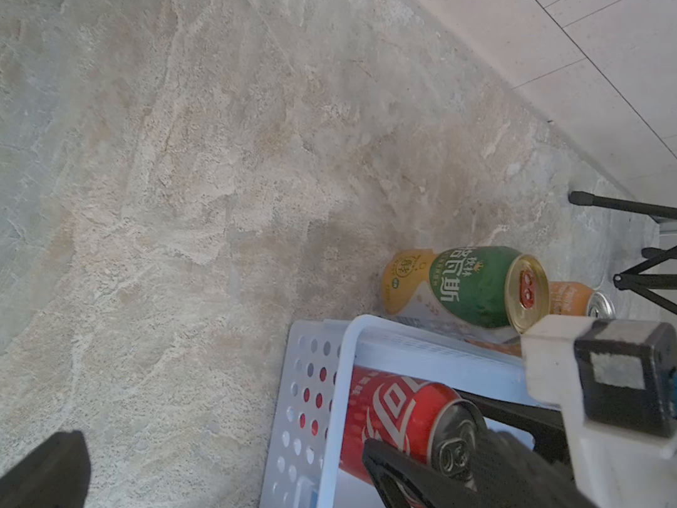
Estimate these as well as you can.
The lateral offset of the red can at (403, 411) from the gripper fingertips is 66mm right.
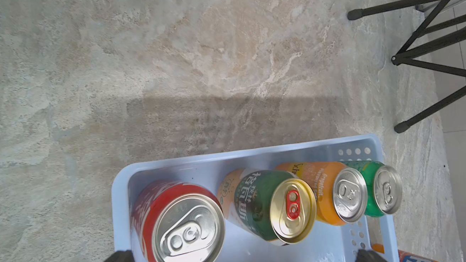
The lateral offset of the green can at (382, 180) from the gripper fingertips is 160mm right.
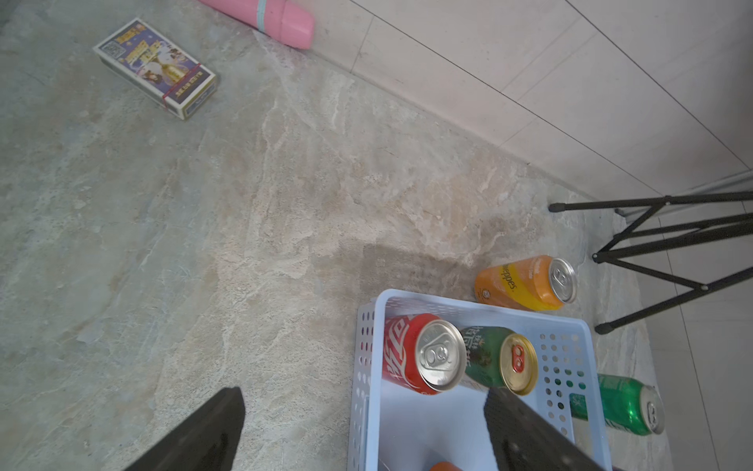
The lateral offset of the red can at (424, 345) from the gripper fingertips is 49mm right.
